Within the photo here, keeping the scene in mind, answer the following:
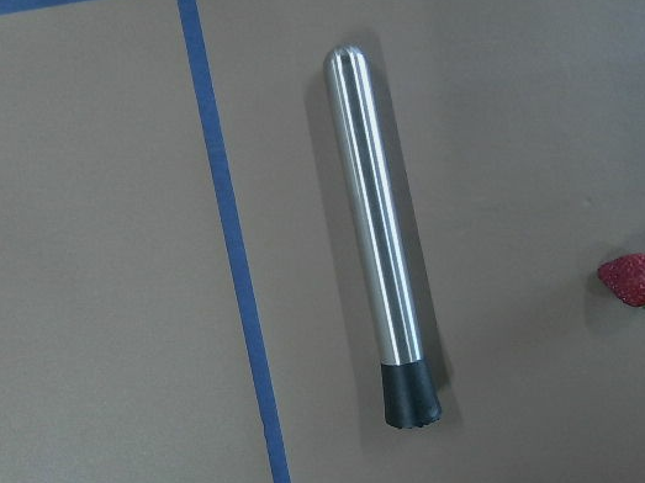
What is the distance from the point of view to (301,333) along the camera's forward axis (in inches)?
12.88

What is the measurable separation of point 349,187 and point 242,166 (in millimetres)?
61

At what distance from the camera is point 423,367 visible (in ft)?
1.028

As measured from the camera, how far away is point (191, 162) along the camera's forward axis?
12.49 inches

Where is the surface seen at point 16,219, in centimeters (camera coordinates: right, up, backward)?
(-16.6, 1.2, -31.4)

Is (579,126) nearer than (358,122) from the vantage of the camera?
No

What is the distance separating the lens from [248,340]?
326mm

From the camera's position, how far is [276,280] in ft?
1.064

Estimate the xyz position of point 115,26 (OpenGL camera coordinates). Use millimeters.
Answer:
(-110, 115, -310)

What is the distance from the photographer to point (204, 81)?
31.5 cm

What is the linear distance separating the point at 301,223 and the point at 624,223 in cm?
18.9

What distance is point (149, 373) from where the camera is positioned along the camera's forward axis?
0.324m

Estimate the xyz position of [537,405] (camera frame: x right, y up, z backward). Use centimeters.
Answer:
(12.8, -9.8, -33.8)

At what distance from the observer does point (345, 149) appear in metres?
0.308

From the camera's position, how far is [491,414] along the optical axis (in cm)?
33.7

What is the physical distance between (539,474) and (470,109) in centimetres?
22.2

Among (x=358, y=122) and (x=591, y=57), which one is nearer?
(x=358, y=122)

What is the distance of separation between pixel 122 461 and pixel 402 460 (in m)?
0.161

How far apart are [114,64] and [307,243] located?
14.2 centimetres

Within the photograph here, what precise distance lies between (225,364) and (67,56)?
0.188 metres
